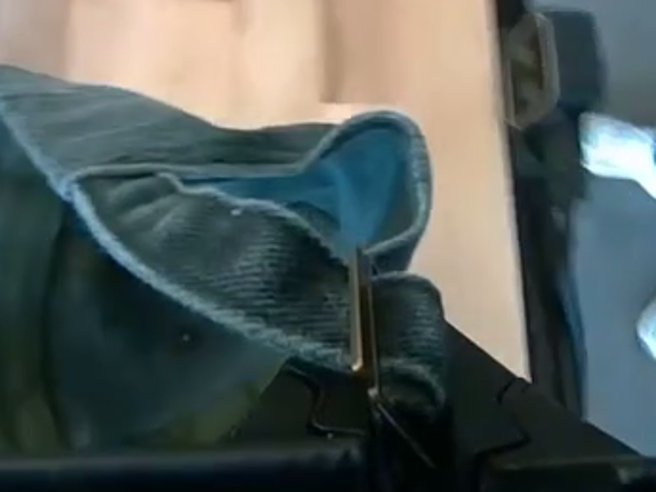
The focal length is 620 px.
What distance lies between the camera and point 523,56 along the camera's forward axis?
296mm

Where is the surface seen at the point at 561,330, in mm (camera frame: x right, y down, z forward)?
(119, 43, 312)

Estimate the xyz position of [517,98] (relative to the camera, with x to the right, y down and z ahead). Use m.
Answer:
(0.094, -0.073, 0.300)

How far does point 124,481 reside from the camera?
35 mm

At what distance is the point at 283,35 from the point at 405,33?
6.6 cm

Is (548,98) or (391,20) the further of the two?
(391,20)

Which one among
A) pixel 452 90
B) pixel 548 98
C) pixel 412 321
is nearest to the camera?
pixel 412 321

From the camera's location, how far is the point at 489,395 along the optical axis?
2.78 inches

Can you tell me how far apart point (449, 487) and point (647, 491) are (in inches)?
1.49

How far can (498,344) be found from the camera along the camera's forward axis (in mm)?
301

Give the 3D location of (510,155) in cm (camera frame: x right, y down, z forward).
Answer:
(9.4, -4.7, 31.7)

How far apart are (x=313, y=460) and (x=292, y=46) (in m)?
0.311

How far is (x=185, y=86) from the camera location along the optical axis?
313mm

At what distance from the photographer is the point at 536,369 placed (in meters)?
0.299

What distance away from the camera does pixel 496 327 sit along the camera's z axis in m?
0.303

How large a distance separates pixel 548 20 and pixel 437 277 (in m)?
0.133

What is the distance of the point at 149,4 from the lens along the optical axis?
0.320 metres

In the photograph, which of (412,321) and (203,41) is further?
(203,41)

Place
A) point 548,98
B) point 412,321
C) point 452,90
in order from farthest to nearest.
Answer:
point 452,90 → point 548,98 → point 412,321

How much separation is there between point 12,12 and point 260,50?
0.127 m

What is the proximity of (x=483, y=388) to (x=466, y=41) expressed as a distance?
29.8cm

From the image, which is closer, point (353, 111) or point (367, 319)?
point (367, 319)

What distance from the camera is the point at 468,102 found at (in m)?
0.326
